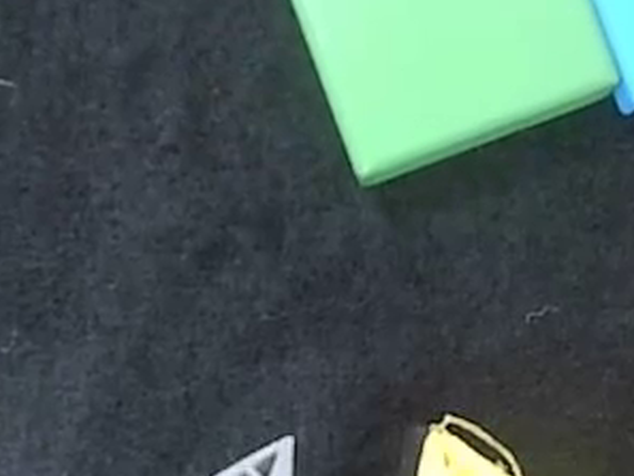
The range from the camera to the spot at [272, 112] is 13 cm.
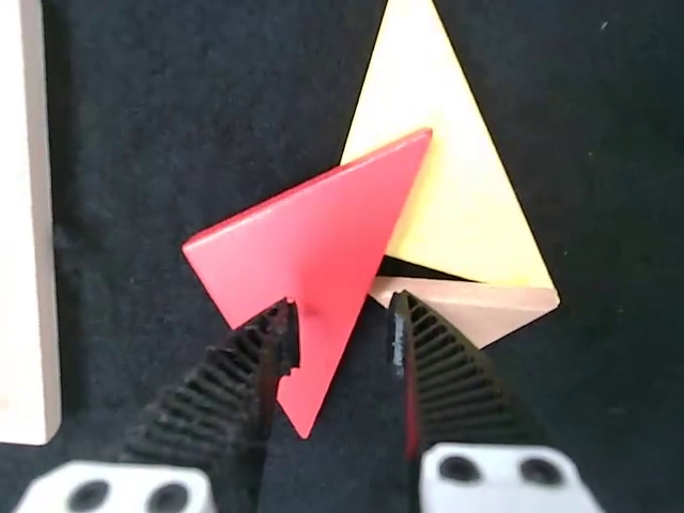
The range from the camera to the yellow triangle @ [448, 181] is 13 cm.
